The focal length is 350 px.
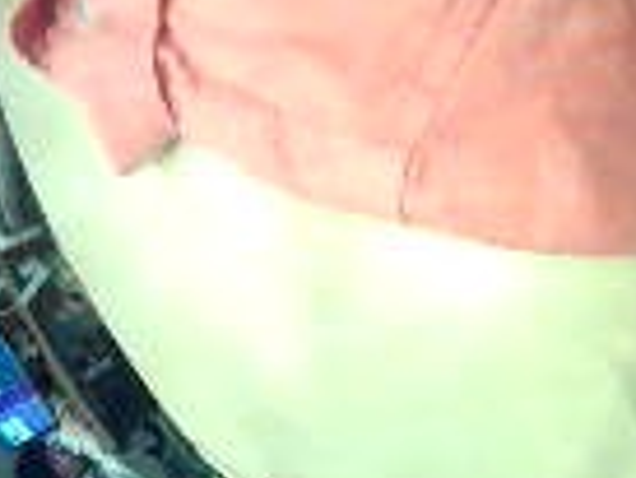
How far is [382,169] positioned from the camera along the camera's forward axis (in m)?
0.091

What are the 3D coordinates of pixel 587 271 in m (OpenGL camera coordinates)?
(0.066, -0.007, -0.071)

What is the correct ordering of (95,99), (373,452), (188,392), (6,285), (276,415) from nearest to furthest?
(95,99) → (373,452) → (276,415) → (188,392) → (6,285)

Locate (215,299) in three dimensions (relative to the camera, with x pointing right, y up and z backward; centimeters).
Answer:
(-5.4, -3.1, -17.6)

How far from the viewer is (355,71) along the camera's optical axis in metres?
0.089

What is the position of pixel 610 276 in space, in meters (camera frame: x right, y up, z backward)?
(0.071, -0.007, -0.068)

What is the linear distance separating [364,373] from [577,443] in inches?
3.28

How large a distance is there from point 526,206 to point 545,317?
34mm

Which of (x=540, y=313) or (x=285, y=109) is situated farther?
(x=285, y=109)

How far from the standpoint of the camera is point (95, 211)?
0.789 ft

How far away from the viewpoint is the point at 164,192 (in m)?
0.167

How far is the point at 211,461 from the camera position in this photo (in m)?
0.340

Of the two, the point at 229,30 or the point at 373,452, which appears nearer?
the point at 229,30

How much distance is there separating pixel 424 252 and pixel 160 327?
0.724ft

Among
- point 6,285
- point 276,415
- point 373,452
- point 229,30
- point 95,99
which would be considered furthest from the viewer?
point 6,285

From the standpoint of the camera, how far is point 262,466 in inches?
9.72

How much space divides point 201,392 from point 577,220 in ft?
0.883

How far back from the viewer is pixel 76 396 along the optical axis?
808 mm

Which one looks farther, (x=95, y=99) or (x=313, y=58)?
(x=95, y=99)

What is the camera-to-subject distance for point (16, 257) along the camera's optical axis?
10.324 feet

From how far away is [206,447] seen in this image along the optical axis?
0.325 m

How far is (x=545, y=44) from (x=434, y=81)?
0.027m

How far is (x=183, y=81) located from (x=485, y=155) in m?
0.098
